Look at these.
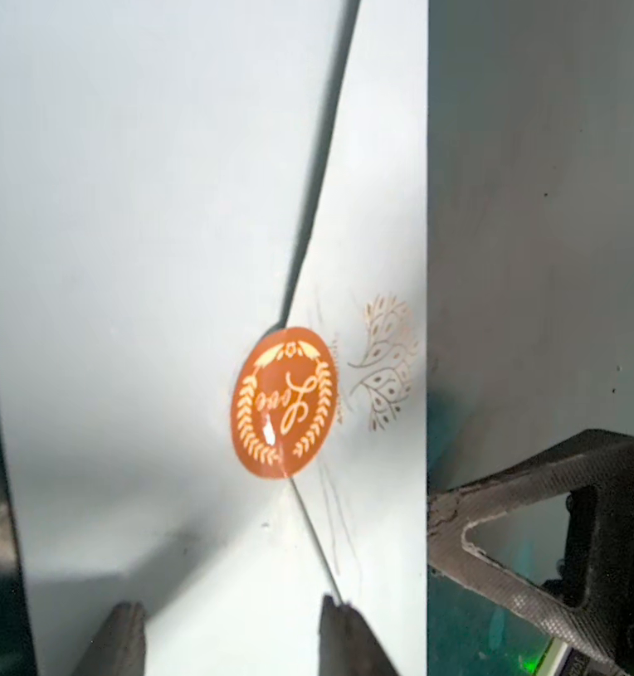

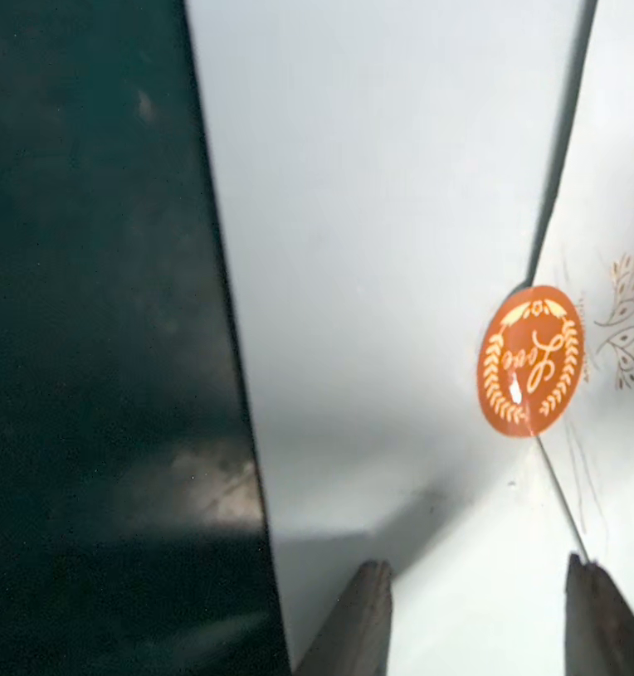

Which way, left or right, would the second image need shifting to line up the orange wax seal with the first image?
Left

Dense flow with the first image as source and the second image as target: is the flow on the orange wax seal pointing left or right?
Right

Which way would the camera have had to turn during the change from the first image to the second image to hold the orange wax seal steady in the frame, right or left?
Right

